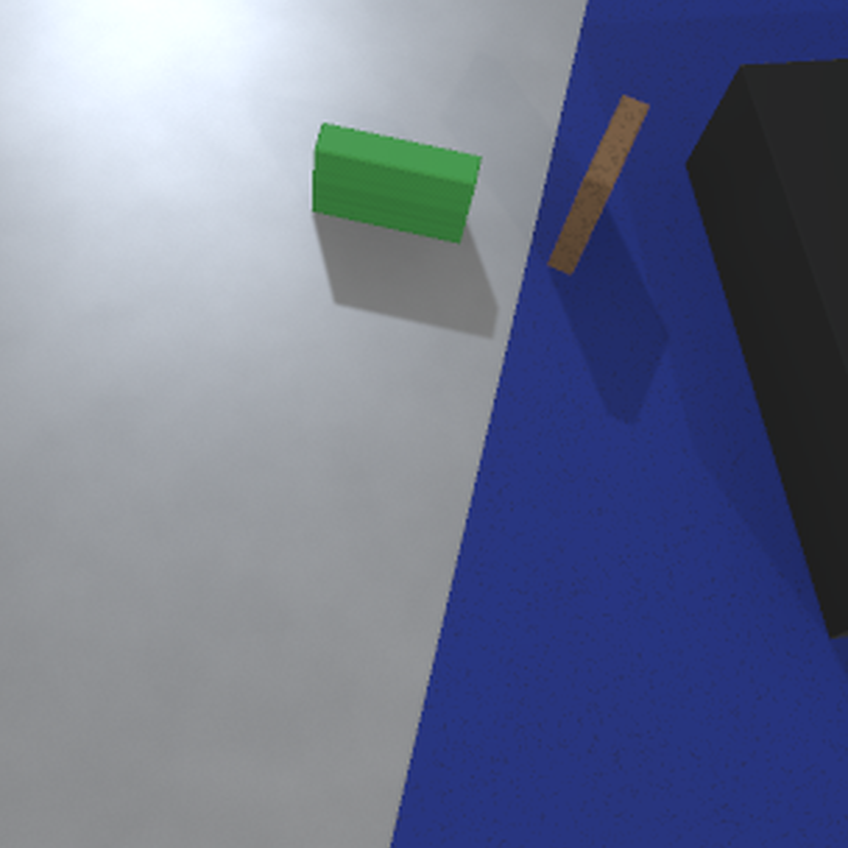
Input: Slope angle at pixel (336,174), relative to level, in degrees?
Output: 90
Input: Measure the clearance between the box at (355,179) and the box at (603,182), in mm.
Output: 30
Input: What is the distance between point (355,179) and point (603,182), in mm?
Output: 79
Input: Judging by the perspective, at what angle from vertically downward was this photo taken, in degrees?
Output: 24
